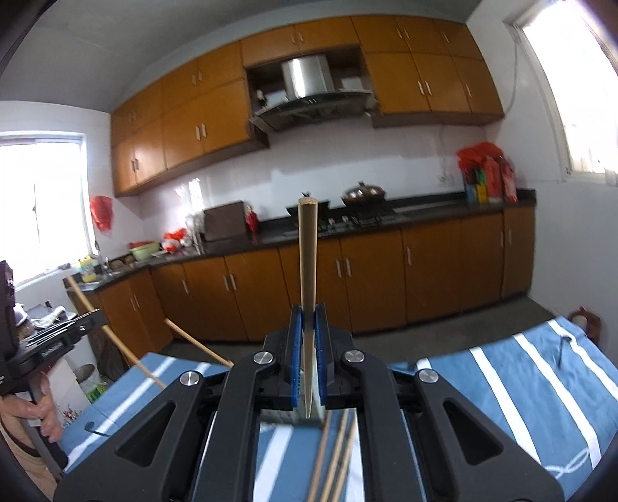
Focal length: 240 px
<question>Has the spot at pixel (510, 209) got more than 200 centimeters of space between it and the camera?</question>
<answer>no</answer>
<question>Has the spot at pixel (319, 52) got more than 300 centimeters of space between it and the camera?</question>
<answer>no</answer>
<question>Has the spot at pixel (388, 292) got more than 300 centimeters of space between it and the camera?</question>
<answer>no</answer>
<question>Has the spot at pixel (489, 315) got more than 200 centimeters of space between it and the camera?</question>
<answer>no</answer>
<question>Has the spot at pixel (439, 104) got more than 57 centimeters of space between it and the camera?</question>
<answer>yes</answer>
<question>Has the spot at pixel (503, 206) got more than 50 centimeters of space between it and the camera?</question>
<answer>yes</answer>
